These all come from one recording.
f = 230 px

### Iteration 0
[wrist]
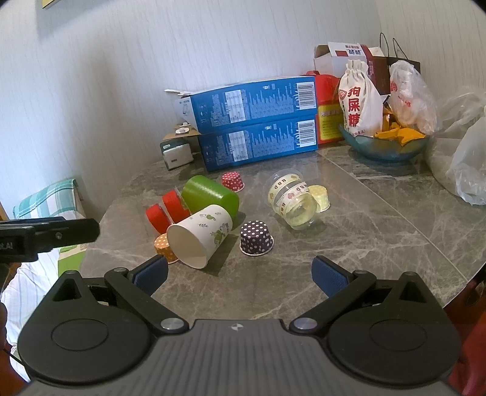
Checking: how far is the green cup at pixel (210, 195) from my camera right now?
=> about 35.9 cm

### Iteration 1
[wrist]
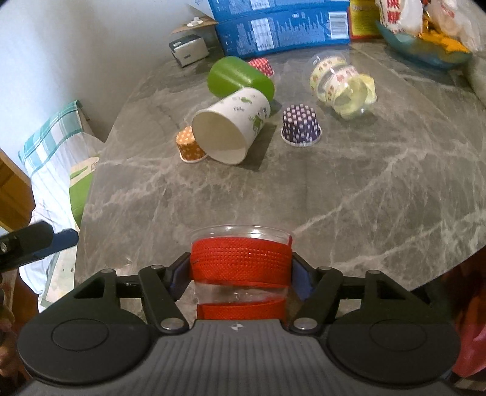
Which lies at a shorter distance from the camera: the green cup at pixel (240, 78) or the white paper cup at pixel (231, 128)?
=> the white paper cup
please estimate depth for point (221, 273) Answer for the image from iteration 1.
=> about 10.9 cm

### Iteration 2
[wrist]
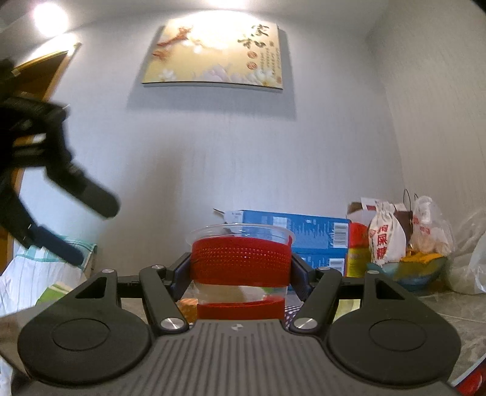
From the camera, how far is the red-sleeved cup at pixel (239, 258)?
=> about 11.5 cm
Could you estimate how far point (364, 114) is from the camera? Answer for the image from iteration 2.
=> about 100.2 cm
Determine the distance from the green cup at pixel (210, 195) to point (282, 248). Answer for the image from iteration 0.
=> about 13.9 cm
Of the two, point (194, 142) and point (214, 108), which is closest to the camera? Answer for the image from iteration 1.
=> point (214, 108)
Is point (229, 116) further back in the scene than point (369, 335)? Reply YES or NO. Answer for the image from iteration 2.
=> YES
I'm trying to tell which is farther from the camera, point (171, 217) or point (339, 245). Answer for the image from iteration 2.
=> point (171, 217)
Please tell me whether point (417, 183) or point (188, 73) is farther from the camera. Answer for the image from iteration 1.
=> point (188, 73)
